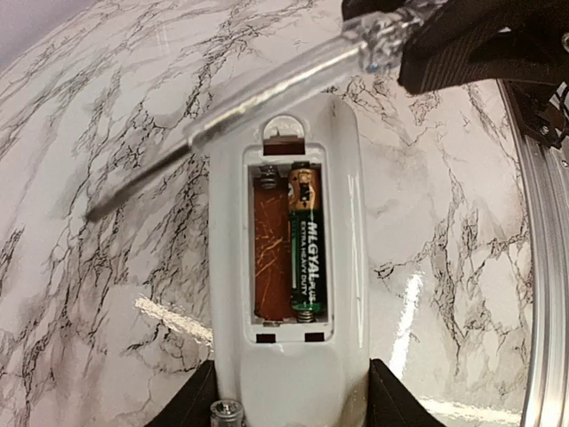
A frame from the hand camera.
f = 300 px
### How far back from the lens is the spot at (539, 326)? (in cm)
Depth: 15.9 cm.

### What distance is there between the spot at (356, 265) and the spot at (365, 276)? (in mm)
I get 5 mm.

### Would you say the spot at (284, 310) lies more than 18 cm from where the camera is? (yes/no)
No

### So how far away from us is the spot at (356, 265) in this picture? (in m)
0.085 m, roughly.

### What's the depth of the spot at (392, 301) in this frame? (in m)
Roughly 0.166 m from the viewpoint.

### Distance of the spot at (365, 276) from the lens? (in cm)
Somewhere near 8.6 cm.

